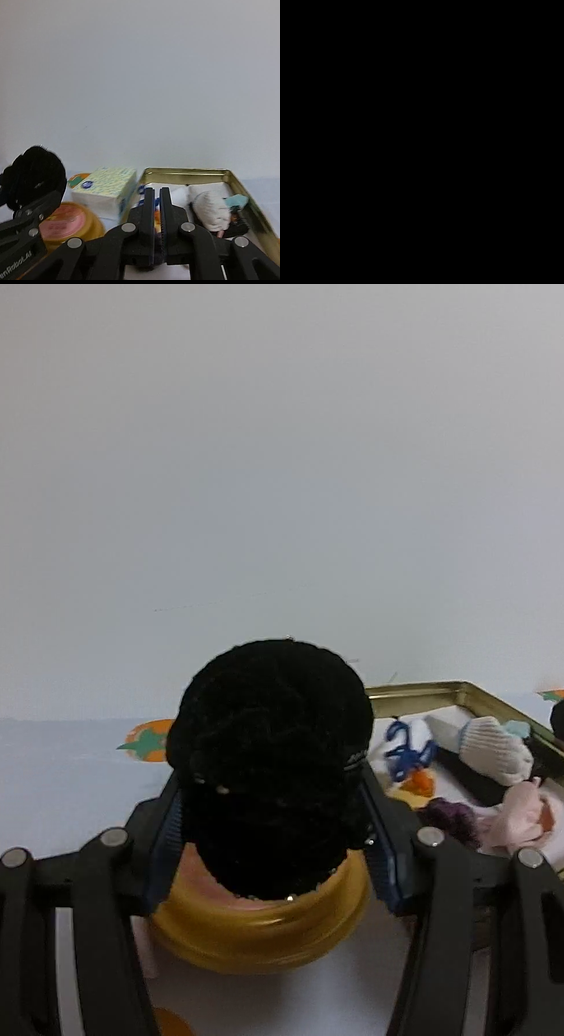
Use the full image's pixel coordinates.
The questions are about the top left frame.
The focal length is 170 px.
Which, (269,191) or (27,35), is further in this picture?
(27,35)

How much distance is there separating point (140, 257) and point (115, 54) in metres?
0.461

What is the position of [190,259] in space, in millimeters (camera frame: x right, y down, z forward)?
(22, 53, 62)

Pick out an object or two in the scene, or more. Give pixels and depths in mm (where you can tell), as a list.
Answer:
- rolled sock (212, 209)
- wall (153, 66): 412 mm

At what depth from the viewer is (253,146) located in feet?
1.346

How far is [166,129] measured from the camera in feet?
1.489

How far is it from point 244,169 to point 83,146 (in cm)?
48.5

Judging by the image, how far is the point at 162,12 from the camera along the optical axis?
36.4 cm

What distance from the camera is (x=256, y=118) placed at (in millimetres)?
388

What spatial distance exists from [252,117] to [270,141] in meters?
0.096

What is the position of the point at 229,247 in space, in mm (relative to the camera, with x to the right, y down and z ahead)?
(40, 49, 61)

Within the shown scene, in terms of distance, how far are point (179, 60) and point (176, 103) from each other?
113 millimetres

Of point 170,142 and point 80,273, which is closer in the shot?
point 80,273

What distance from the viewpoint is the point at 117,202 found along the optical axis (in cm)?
29.6

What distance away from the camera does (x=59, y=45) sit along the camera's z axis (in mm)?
446

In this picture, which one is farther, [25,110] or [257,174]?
[25,110]

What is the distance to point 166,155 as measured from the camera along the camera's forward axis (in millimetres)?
474

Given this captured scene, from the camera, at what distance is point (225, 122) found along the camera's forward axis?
0.411 m
